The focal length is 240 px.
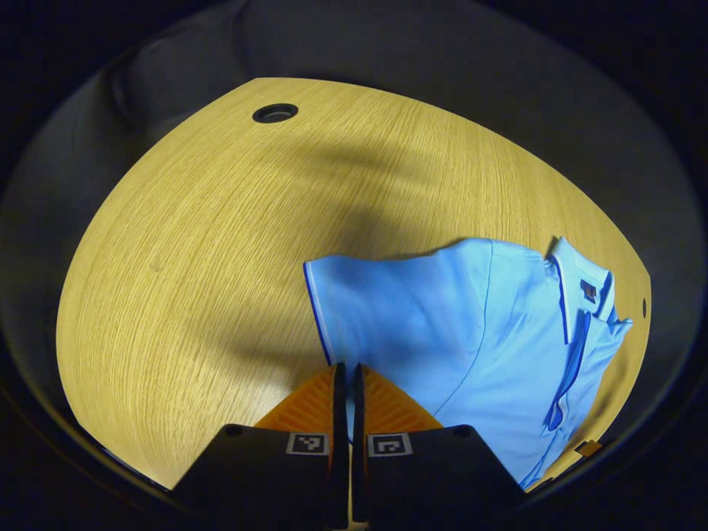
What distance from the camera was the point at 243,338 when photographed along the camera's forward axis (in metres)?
0.15

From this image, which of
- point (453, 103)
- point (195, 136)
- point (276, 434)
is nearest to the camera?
point (276, 434)

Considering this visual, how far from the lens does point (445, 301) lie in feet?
0.53

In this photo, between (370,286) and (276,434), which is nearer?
(276,434)

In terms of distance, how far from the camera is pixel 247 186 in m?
0.18

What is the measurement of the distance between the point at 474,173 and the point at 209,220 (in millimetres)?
277

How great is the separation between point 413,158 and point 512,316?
0.651 ft

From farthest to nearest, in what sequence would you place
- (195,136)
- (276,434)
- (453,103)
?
1. (453,103)
2. (195,136)
3. (276,434)

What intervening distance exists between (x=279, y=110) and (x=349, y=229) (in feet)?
0.71

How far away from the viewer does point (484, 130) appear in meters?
0.26

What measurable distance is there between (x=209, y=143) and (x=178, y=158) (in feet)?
0.14

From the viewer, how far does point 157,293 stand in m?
0.14

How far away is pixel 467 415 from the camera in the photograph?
135mm

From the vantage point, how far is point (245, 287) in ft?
0.52

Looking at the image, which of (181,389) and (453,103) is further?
(453,103)

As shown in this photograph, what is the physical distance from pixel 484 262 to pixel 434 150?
156mm

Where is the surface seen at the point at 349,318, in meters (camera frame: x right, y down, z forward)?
(-0.003, 0.040, 0.156)

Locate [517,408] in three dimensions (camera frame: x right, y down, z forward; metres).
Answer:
(0.152, 0.147, 0.138)

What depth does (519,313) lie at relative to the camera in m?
0.17

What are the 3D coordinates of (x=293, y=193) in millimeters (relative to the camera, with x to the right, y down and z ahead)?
(-52, -70, 189)

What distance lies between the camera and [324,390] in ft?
0.36

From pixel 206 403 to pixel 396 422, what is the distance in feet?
0.48
